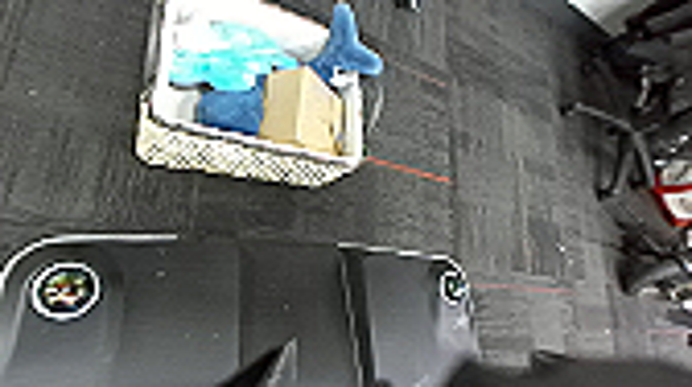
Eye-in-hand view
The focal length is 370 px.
Operator: Does the blue plush toy @ <343, 47> lie beyond 100 centimetres of the camera?
[A] Yes [B] No
Robot: [B] No
Operator: whats closer to the camera the small cardboard box @ <302, 109> or the point at <273, 327>
[A] the point at <273, 327> [B] the small cardboard box @ <302, 109>
Robot: [A] the point at <273, 327>
Operator: I want to know how far the point at <166, 302> is from the camera.
[A] 23 centimetres [B] 41 centimetres
Robot: [B] 41 centimetres
Operator: Distance from camera to the cream basket @ <240, 158>: does it exceed 30 centimetres?
[A] No [B] Yes
Robot: [B] Yes
